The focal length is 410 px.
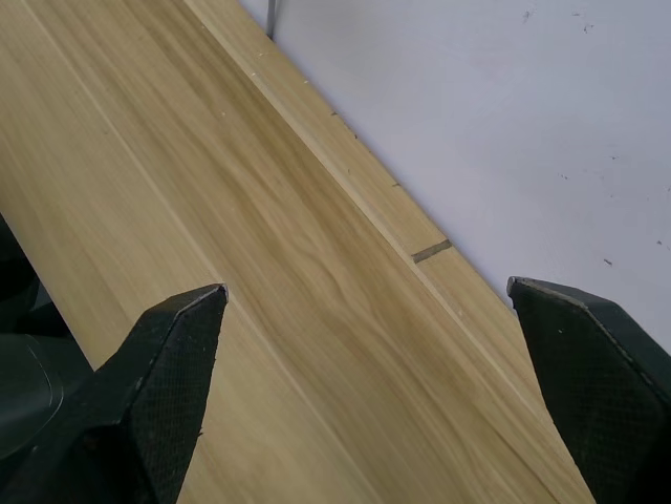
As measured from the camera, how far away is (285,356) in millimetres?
299

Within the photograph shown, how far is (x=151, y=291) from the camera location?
0.292 meters

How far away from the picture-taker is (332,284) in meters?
0.333

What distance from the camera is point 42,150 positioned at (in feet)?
1.023

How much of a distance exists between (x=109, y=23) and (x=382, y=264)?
34.4cm

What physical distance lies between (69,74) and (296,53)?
0.208 metres

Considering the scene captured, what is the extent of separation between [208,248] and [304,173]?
11.2cm

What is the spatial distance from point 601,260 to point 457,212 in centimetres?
11.7

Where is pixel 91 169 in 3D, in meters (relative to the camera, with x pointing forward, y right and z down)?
(0.316, -0.189, -0.065)

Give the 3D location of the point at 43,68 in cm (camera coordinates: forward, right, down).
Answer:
(34.4, -24.8, -15.7)

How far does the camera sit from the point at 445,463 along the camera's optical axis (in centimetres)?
30.1

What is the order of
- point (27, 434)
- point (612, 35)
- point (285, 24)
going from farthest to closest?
point (285, 24) > point (27, 434) > point (612, 35)

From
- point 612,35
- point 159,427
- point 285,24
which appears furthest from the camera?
point 285,24

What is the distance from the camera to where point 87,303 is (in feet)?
0.909

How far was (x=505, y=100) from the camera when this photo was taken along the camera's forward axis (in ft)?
0.919

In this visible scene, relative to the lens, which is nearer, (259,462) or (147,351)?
(147,351)

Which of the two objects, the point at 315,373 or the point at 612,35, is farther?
the point at 315,373

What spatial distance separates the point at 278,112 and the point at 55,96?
18.7 cm

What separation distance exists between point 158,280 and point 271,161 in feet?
0.467

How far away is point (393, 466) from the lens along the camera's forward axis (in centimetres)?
29.1

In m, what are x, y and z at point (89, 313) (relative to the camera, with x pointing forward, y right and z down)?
(0.276, -0.166, 0.041)

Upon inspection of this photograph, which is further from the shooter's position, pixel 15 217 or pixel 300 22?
pixel 300 22

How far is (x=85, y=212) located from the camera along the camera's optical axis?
0.301 meters
